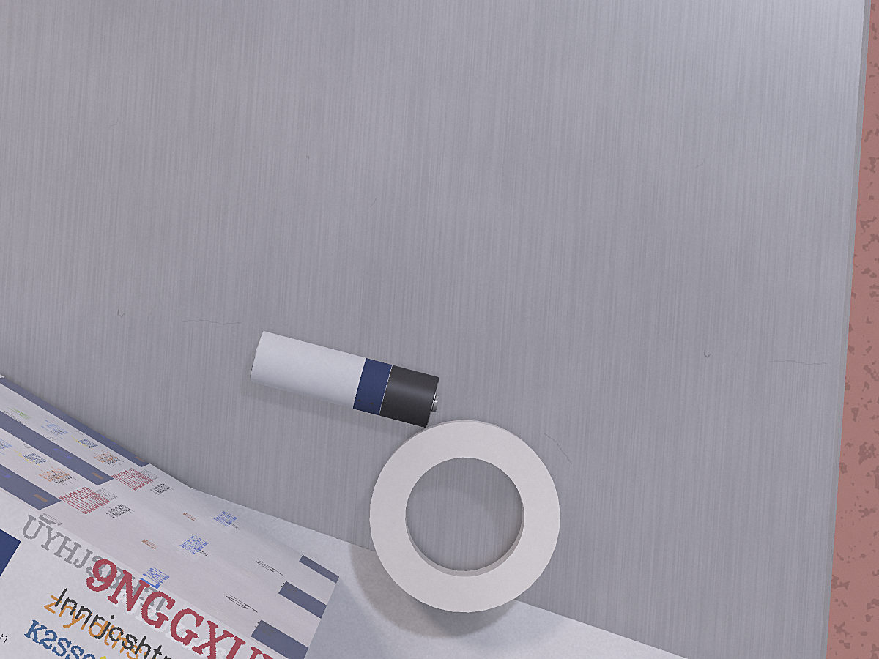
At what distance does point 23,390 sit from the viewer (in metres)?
0.763

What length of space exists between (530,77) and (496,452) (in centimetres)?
10.5

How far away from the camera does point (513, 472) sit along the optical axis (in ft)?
2.459

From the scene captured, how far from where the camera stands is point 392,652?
30.25 inches

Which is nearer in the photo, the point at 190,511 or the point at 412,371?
the point at 190,511

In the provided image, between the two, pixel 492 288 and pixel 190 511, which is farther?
pixel 492 288

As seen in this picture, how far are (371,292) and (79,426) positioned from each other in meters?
0.088

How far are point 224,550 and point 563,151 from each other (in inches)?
6.55

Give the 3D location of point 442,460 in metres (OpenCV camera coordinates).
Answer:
(0.001, 0.035, 0.750)

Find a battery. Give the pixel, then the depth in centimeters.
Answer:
[344,379], 75.6 centimeters

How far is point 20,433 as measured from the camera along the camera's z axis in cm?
66.3

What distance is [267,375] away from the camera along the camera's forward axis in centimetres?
75.8

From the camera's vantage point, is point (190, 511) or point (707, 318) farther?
point (707, 318)

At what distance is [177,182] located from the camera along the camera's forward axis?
0.771 m

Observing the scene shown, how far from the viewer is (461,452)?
75.0 centimetres

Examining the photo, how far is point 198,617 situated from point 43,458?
0.341 ft

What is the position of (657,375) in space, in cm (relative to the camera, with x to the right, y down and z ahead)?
(6.0, 1.3, 77.1)

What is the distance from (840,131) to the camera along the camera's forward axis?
30.36 inches
